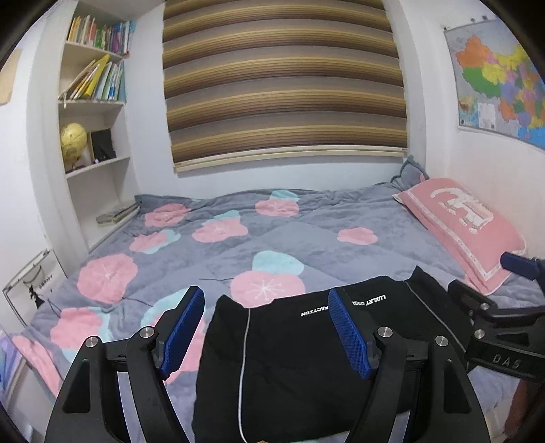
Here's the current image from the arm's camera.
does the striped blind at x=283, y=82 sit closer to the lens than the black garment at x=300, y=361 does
No
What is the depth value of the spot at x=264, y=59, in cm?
The spot at x=264, y=59 sits about 80.3 centimetres away.
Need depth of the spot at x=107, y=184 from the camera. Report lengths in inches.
The camera is 41.2 inches from the spot at x=107, y=184.
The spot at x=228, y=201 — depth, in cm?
Approximately 110.7 centimetres.
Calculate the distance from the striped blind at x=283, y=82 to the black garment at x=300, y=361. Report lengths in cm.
112.6 centimetres or so.
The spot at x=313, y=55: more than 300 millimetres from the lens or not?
Yes
